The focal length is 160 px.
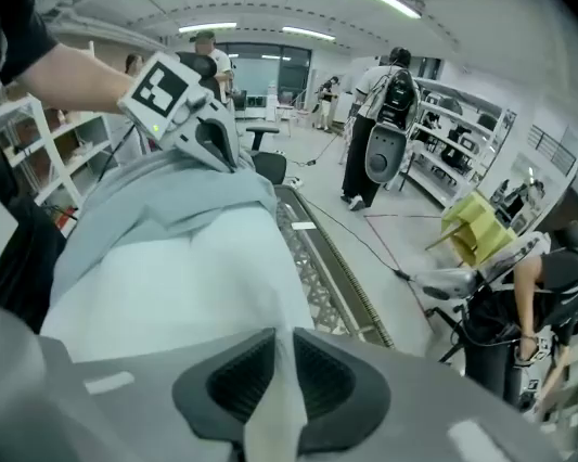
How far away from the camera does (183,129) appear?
0.182 meters

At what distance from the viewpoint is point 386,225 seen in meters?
1.614

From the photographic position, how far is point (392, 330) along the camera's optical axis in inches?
33.41

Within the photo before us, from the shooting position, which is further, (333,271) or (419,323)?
(419,323)

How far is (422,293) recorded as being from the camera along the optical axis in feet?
3.460

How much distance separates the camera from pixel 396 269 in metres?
1.204

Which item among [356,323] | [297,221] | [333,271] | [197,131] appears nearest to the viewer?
[197,131]

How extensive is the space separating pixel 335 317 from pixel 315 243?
0.171 m

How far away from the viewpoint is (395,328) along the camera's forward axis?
0.858 meters

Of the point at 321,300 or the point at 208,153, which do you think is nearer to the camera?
the point at 208,153

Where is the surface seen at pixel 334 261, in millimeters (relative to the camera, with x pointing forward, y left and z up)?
(341, -98, -66)

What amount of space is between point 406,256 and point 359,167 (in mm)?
960

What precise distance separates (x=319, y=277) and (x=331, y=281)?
0.025 m

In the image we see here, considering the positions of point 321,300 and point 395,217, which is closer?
point 321,300

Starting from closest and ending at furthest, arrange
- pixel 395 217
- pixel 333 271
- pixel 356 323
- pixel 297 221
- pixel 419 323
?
pixel 356 323
pixel 333 271
pixel 297 221
pixel 419 323
pixel 395 217

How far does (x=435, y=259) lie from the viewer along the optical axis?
1345 millimetres

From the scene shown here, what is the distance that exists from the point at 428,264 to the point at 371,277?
2.459 feet

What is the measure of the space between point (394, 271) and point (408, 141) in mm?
1642

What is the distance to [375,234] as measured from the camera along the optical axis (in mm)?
1472

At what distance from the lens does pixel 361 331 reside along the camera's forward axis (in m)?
0.244

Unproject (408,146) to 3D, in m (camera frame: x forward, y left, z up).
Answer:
(1.699, -1.474, 1.076)

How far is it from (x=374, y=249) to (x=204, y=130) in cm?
145.3

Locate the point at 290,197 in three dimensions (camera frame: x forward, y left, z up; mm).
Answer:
(493, -3, 100)
